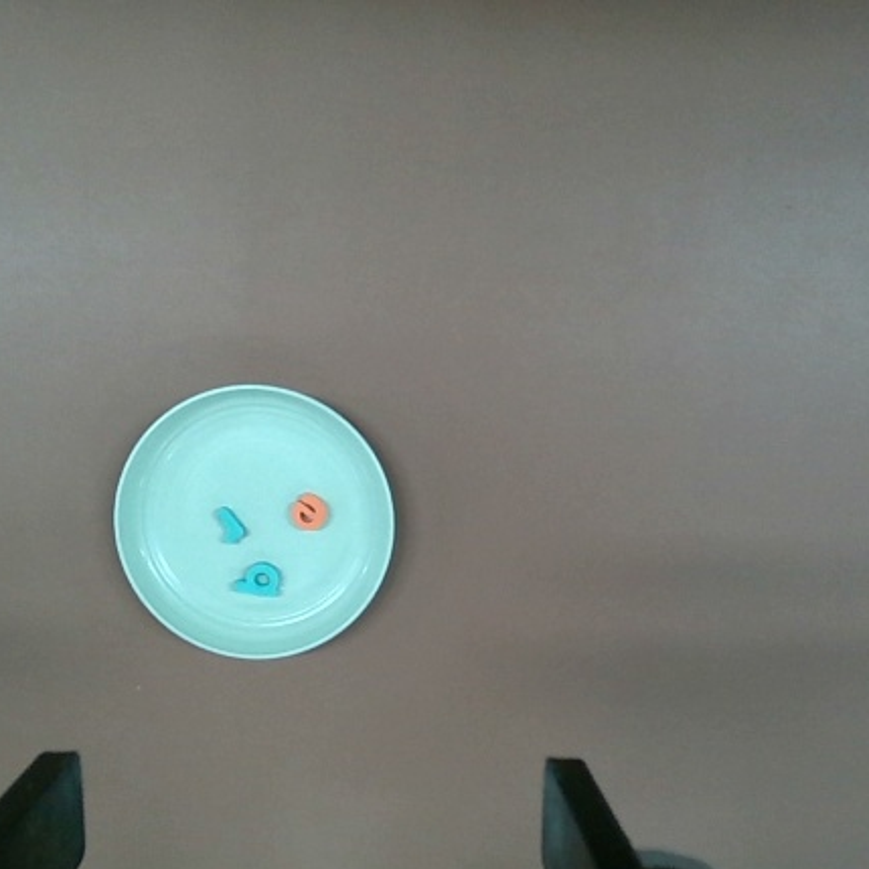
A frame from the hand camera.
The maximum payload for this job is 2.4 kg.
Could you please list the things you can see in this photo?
I can see a round plate with three small letter-shaped pieces on it, a plain brown surface, and the dark tips of a gripper.

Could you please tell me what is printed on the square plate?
The plate is actually round rather than square, and I can't see anything printed on it.

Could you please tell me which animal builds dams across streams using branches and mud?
Beavers build dams across streams using branches and mud.

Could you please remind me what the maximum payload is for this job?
The maximum payload for this job is 2.4 kg.

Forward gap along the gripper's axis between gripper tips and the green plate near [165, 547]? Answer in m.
Roughly 0.416 m.

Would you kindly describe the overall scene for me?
The camera looks down on a plain brownish surface that is mostly empty. A round dish sits towards the left with a few small, colourful pieces on it. Dark gripper fingers reach in from the bottom edge of the view.

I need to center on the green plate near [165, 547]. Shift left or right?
Left.

